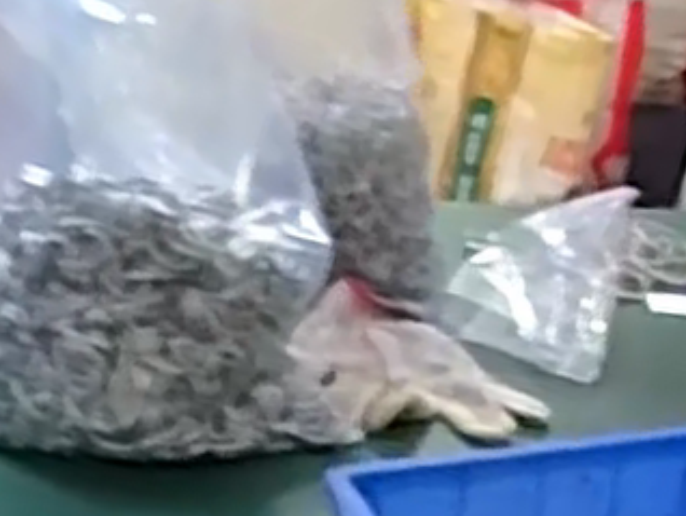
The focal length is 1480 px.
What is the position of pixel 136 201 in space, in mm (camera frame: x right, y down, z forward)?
(-107, -29, 790)

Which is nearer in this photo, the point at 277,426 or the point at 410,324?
the point at 277,426

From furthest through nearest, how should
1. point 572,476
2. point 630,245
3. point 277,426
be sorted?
point 630,245 → point 277,426 → point 572,476

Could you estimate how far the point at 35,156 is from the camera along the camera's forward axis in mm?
876

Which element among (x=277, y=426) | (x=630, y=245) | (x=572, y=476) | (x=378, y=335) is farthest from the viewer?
(x=630, y=245)

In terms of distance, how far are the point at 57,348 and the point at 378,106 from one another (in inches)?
12.57

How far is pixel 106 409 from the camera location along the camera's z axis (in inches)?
31.86

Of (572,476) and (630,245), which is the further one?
(630,245)

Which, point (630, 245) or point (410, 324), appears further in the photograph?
point (630, 245)

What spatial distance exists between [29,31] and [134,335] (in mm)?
200

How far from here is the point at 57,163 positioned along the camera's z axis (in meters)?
0.879

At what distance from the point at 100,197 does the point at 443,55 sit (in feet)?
5.444

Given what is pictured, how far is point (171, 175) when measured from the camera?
0.907 metres

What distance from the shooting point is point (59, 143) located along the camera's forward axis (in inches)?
34.67

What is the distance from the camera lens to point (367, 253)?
1032 mm

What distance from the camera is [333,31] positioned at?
1049 mm

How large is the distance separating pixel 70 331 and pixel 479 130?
167.0cm

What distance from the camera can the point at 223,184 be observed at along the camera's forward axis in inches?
35.55

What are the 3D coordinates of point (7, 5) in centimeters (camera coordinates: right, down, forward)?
(-18.9, -14.2, 87.6)

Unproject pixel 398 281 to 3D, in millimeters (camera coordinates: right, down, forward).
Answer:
(39, 17, 1052)

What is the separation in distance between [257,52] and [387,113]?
0.335 feet

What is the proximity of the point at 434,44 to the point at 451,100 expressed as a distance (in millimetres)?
92

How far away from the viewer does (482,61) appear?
2.387 m
